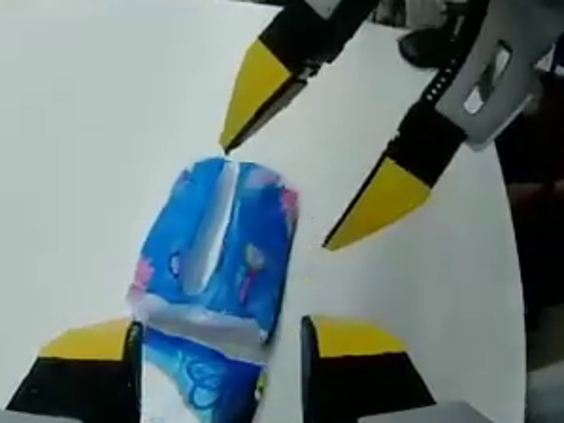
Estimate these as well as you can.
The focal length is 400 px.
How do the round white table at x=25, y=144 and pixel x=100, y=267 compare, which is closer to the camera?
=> pixel x=100, y=267
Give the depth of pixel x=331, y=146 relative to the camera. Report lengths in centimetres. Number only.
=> 39.8
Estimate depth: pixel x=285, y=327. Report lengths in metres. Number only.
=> 0.294
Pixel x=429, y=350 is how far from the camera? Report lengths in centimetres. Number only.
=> 29.6
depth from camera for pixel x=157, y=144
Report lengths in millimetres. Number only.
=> 372
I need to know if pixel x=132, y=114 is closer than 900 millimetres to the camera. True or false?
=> true
